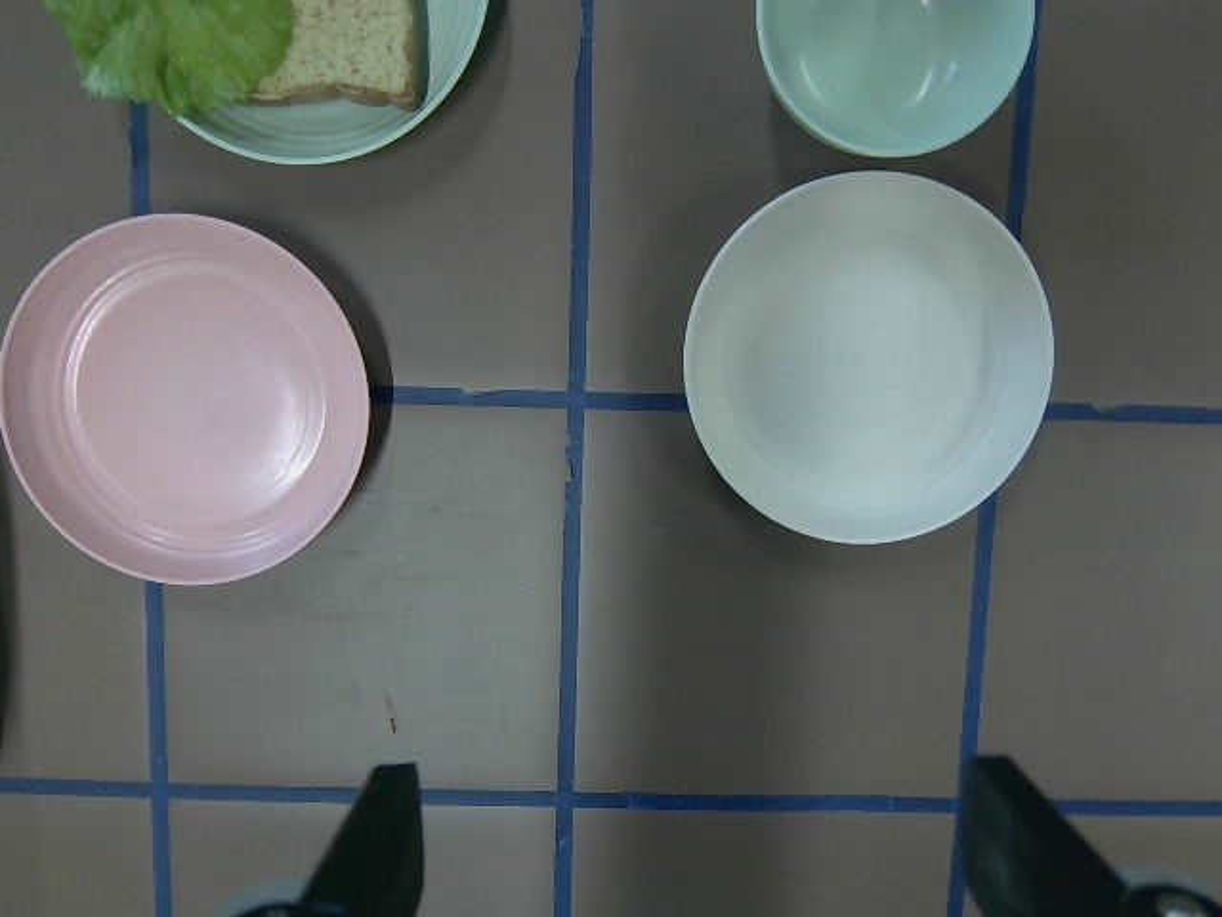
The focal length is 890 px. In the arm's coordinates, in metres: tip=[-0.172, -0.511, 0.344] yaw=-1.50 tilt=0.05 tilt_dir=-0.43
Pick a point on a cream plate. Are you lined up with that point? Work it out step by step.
Cream plate: at (871, 358)
Going straight down, the gripper lands at: (629, 517)
Offset right in the image ≈ 0.139 m
Offset up in the image ≈ 0.088 m
Image right, in the arm's axes = (cos(yaw), sin(yaw)) = (cos(-1.50), sin(-1.50)) = (0.071, -0.997)
Image up, in the arm's axes = (-sin(yaw), cos(yaw)) = (0.997, 0.071)
Move = offset right · image right + offset up · image up = 0.139 · (0.071, -0.997) + 0.088 · (0.997, 0.071) = (0.098, -0.132) m
Target = tip + move = (-0.172, -0.511) + (0.098, -0.132) = (-0.074, -0.643) m
Distance to move = √(0.098² + (-0.132)²) = 0.164 m
Lined up (within 0.02 m)? 0.164 ≥ 0.02, so no
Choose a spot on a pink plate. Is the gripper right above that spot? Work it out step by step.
Pink plate: at (184, 398)
Going straight down, the gripper lands at: (629, 517)
Offset right in the image ≈ -0.249 m
Offset up in the image ≈ 0.076 m
Image right, in the arm's axes = (cos(yaw), sin(yaw)) = (cos(-1.50), sin(-1.50)) = (0.071, -0.997)
Image up, in the arm's axes = (-sin(yaw), cos(yaw)) = (0.997, 0.071)
Move = offset right · image right + offset up · image up = -0.249 · (0.071, -0.997) + 0.076 · (0.997, 0.071) = (0.058, 0.254) m
Target = tip + move = (-0.172, -0.511) + (0.058, 0.254) = (-0.114, -0.257) m
Distance to move = √(0.058² + 0.254²) = 0.261 m
Lined up (within 0.02 m)? 0.261 ≥ 0.02, so no
